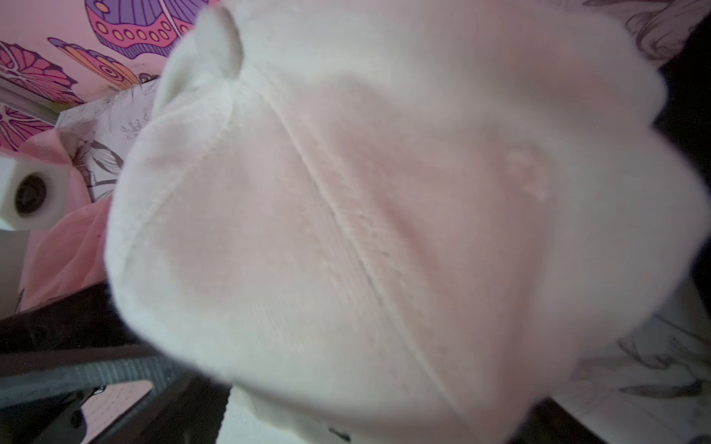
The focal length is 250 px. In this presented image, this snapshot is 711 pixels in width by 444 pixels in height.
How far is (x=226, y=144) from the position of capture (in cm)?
7.9

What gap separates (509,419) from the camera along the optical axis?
0.219 feet

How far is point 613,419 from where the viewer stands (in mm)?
99

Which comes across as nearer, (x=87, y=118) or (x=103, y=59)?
(x=103, y=59)

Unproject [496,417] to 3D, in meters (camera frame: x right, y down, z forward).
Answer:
(0.039, 0.049, 0.066)

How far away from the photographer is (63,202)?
0.986 ft

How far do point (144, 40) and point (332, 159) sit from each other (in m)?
0.400

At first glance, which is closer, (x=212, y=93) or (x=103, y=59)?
(x=212, y=93)

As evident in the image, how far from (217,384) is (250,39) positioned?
0.352 feet

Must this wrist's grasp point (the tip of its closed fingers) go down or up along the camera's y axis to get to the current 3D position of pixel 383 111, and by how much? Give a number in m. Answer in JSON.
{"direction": "up", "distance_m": 0.078}

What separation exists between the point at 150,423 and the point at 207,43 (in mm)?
104

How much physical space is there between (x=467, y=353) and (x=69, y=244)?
364 mm

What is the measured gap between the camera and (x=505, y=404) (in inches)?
2.66

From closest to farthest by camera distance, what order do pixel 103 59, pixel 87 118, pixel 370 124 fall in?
1. pixel 370 124
2. pixel 103 59
3. pixel 87 118

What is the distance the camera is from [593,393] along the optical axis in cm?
10.3

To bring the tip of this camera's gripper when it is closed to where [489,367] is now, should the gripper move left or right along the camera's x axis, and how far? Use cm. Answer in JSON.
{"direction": "right", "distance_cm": 3.8}

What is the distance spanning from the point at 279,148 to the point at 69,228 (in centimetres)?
33.4

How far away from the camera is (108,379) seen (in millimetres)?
87

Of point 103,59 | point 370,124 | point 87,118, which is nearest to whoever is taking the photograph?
point 370,124

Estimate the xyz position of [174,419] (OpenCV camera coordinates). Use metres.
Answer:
(-0.046, 0.050, 0.066)

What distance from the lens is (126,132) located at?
326mm

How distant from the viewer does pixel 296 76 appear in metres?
0.077

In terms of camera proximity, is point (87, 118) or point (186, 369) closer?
point (186, 369)

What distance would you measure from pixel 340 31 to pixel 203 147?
0.178 ft

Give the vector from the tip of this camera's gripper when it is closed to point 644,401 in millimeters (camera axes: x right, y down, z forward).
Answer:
(114, 16, 2)

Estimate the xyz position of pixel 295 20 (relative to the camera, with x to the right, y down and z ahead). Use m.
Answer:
(-0.017, -0.060, 0.081)

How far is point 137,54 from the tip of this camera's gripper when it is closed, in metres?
0.450
